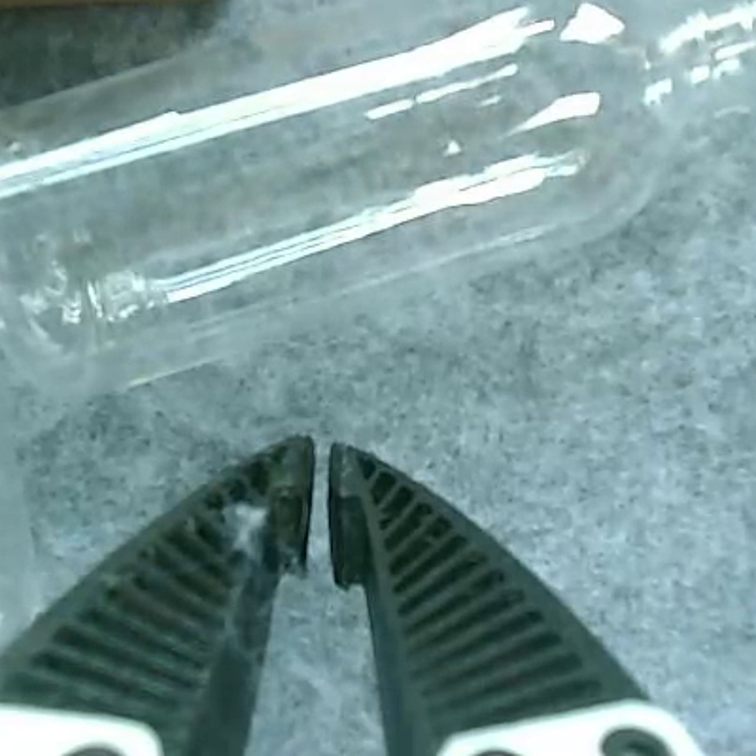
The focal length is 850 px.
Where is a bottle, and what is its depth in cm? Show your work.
Position in the image: (161, 216)
Opposite edges: (336, 12), (417, 274)
Apparent size = √((417 - 336)² + (274 - 12)²) = 274 px
Actual size ≈ 4.7 cm
Depth = focal length × actual size / apparent size = 850 × 4.7 / 274 = 14.6 cm
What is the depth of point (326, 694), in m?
0.13
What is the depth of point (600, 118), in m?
0.14
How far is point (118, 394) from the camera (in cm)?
13.9
